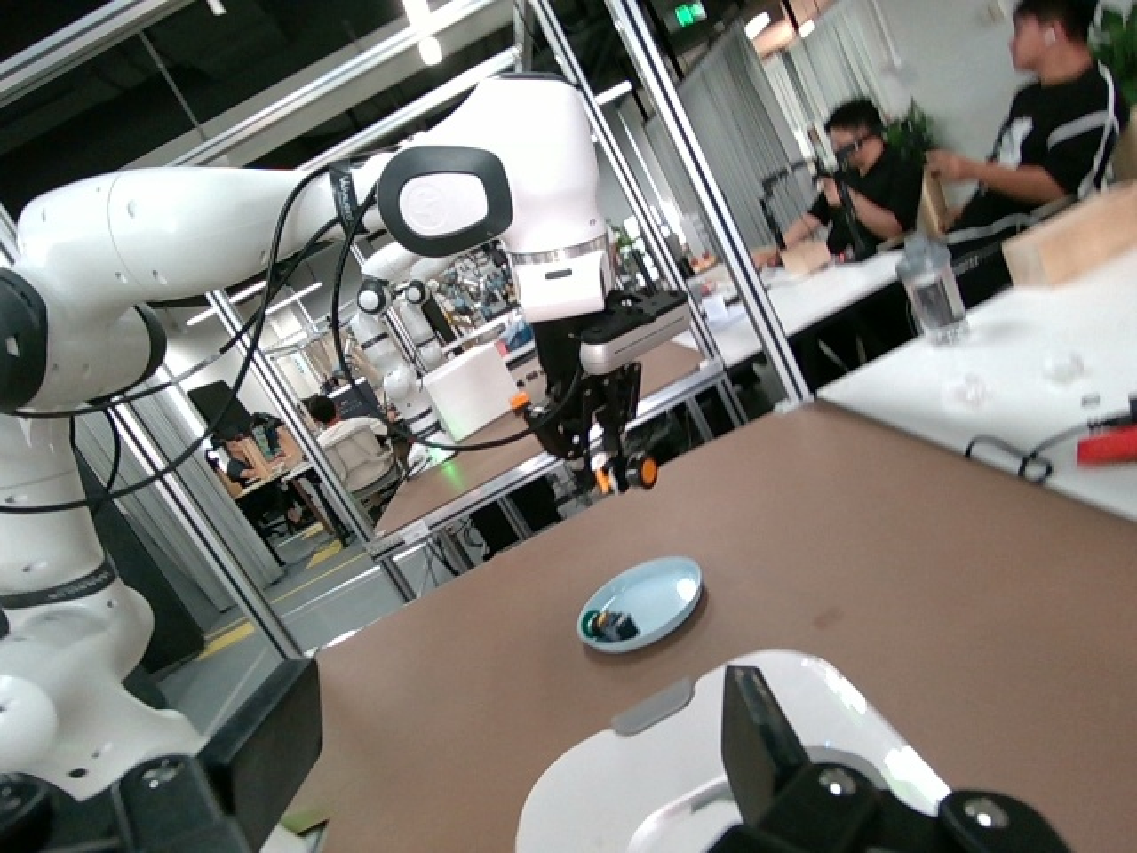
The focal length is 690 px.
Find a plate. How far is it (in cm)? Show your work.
Location: (658, 594)
Edge pixels: (579, 637), (701, 575)
Apparent span = √((701 - 579)² + (637 - 575)²) = 137 px
Actual span ≈ 18.5 cm
Depth = focal length × actual span / apparent span = 690 × 18.5 / 137 = 93.2 cm
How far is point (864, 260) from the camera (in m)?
2.395
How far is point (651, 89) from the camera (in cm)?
123.5
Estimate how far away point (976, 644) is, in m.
0.612
